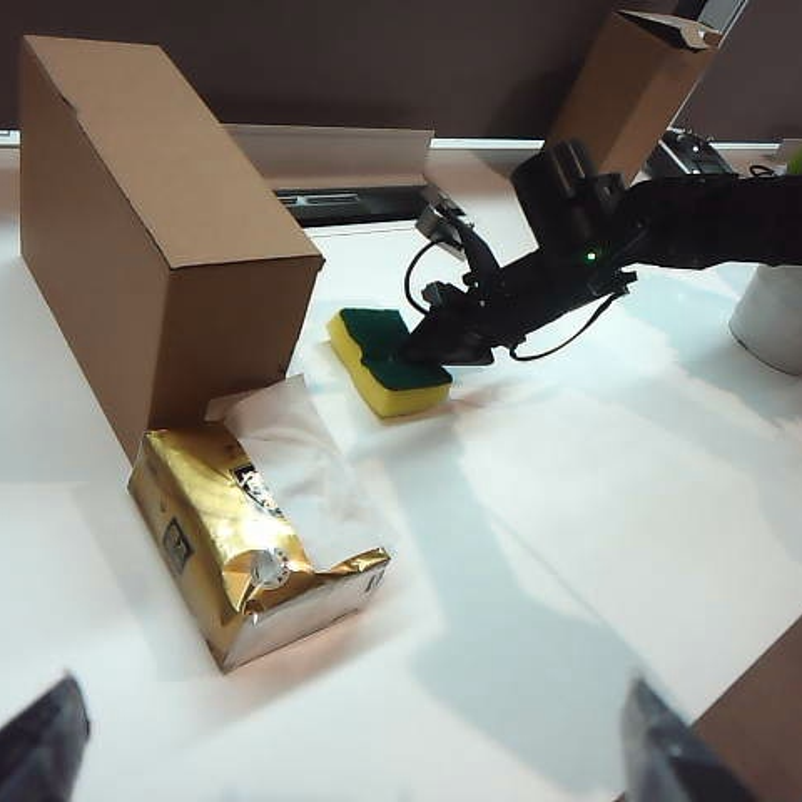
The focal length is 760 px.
Query: If the tissue pack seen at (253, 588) were moved to the opposite side of the gripper, would it then be to the left of the gripper from the camera's view?
Result: no
Query: Splitting the photo down the middle, which half would be safe to throw away if the box seen at (171, 266) is needed, left or right?
Result: right
